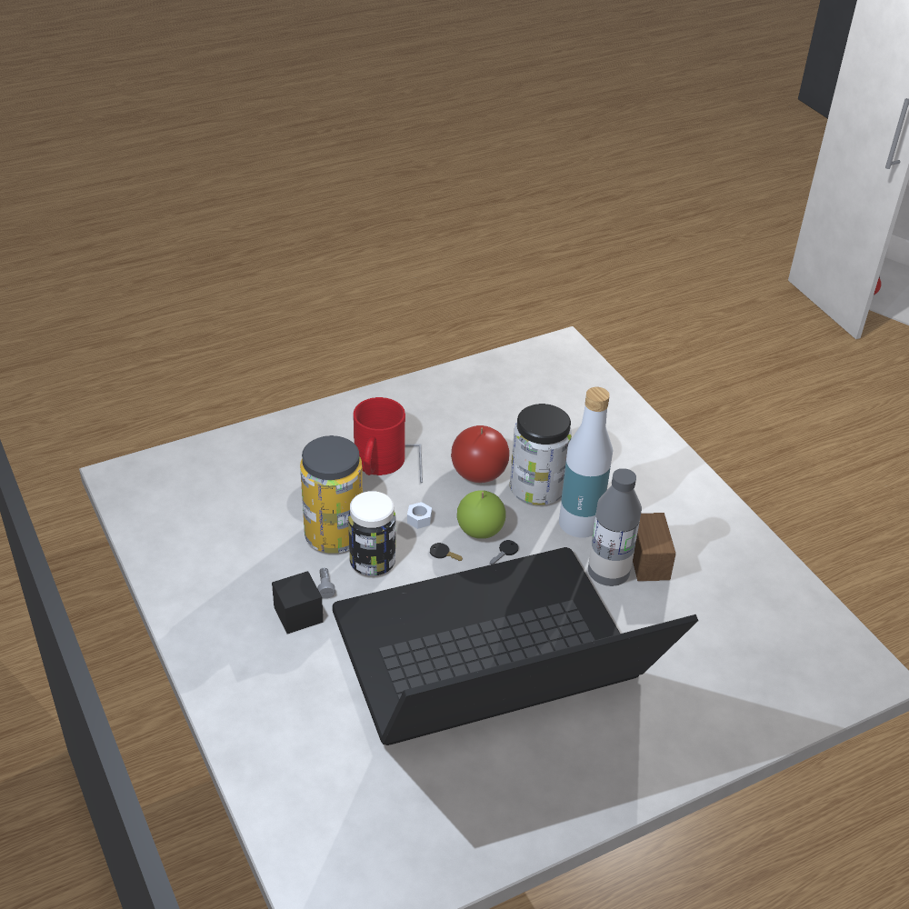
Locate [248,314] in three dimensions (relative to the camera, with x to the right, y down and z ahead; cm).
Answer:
(-51.8, -35.3, 319.9)

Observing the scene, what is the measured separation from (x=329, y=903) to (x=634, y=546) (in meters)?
0.608

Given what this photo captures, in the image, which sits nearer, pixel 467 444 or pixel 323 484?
pixel 323 484

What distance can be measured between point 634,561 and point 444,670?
320 mm

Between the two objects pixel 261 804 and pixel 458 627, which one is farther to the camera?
pixel 458 627

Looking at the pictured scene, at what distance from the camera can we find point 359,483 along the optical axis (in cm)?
166.5

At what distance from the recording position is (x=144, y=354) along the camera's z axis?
306.2 centimetres

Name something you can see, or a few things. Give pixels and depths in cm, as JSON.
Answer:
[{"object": "bottle", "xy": [586, 467], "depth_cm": 167.6}, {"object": "nut", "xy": [422, 511], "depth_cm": 178.0}]

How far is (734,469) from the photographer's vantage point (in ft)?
9.252

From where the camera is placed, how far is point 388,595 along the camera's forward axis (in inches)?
65.08

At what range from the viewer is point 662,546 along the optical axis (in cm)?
167.8

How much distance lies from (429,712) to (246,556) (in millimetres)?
428

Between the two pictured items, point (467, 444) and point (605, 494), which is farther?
point (467, 444)

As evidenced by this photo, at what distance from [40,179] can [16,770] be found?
2.041 meters

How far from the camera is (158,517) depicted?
1.763 m

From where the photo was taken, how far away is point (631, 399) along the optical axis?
78.51 inches

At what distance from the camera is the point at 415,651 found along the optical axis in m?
1.585

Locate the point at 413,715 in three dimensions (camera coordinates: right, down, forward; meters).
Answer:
(-0.045, 0.286, 1.391)
